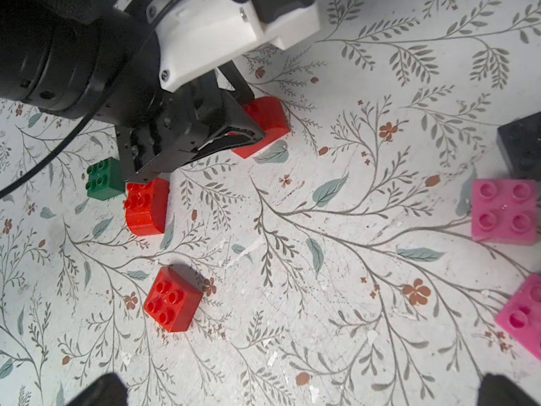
In this photo, of the pink brick at 505,209 and the dark green brick at 104,178, the one closer to the camera is the pink brick.
The real width of the square red brick at 172,298 is roughly 0.042 m.
The straight-line distance between the pink brick at 505,209 and the dark green brick at 104,178 is 0.346 m.
Of the black brick at 539,142 and the square red brick at 172,298, the lower depth value goes to the black brick.
